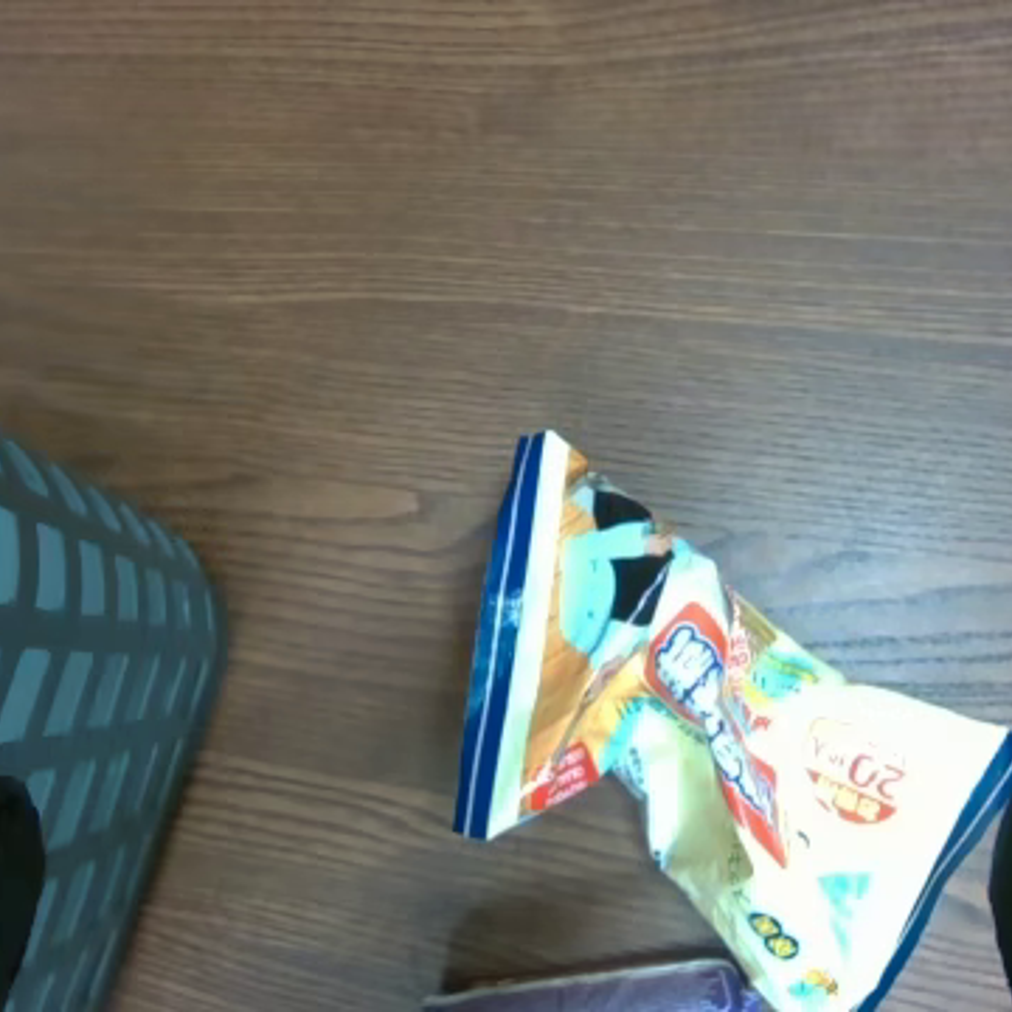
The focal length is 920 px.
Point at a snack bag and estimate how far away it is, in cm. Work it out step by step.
Pixel: (825, 788)
Edge pixels: (482, 617), (931, 906)
Apparent size = √((931 − 482)² + (906 − 617)²) = 534 px
Real size ≈ 18.1 cm
Distance from the camera = focal length × real size ÷ apparent size = 920 × 18.1 ÷ 534 = 31.2 cm
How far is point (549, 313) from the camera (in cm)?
40.6
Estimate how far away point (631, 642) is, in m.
0.288
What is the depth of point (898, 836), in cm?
30.9
